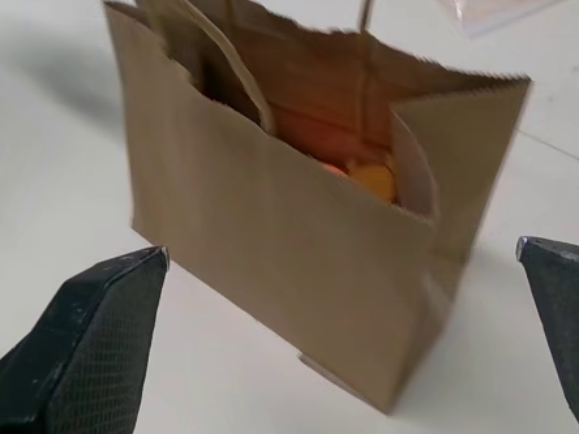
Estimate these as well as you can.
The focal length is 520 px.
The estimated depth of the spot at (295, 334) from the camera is 27 centimetres.
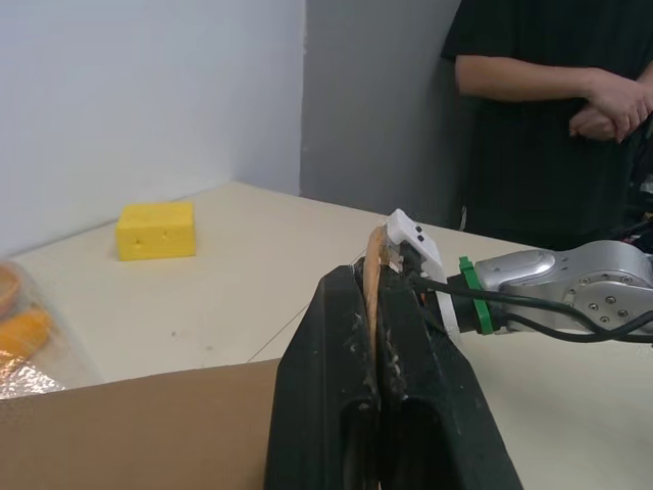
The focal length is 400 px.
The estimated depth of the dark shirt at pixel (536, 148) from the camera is 86 centimetres.
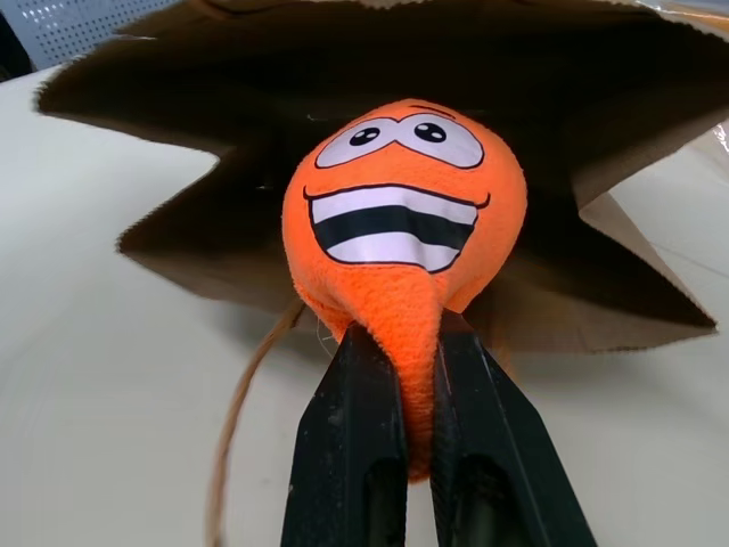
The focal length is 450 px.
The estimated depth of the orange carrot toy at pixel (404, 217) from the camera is 9 centimetres.
